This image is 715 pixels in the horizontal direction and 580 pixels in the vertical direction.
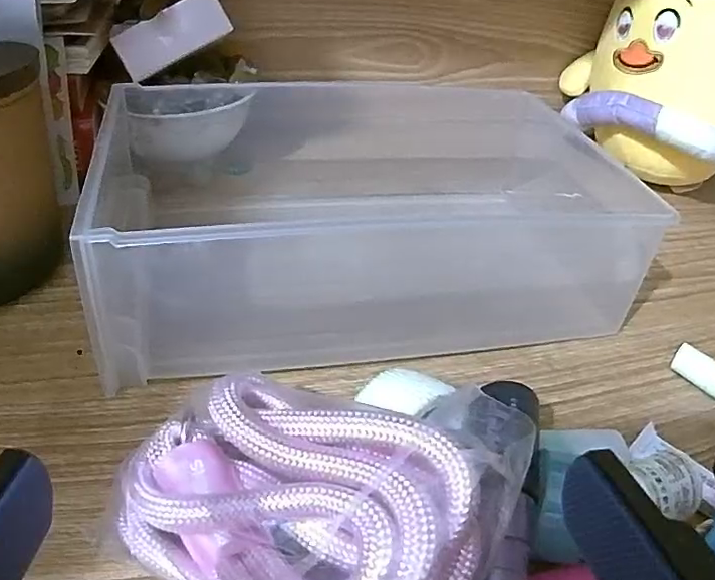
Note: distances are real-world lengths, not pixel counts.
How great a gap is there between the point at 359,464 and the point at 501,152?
0.952ft

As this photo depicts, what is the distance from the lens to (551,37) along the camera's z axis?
0.501 meters

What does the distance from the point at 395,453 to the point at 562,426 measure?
4.58 inches

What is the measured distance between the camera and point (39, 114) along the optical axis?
253mm

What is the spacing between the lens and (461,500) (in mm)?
151

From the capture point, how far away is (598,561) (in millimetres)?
93

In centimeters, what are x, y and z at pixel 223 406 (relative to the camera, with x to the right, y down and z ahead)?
(-4.2, 3.7, 19.1)

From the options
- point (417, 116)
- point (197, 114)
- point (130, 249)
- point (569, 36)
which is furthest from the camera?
point (569, 36)

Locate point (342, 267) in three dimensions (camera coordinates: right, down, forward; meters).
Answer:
(-0.005, -0.009, 0.233)

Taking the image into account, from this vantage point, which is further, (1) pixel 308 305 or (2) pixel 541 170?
(2) pixel 541 170

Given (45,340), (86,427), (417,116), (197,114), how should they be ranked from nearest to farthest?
(86,427) → (45,340) → (197,114) → (417,116)

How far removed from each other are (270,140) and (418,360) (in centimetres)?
16.5

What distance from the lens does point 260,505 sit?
166mm

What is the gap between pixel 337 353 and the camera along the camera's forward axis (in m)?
0.265

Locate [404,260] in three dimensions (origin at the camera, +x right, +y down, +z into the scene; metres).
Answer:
(0.018, -0.011, 0.238)

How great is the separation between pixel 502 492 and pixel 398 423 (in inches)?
1.43

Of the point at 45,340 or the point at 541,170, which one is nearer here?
the point at 45,340

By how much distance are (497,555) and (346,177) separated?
0.886ft

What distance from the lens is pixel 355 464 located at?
6.61 inches

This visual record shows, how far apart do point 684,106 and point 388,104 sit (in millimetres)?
226

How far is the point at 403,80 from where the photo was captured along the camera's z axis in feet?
1.609

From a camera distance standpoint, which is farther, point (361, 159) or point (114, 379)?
point (361, 159)

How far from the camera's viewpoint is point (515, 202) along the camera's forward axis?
0.411 m
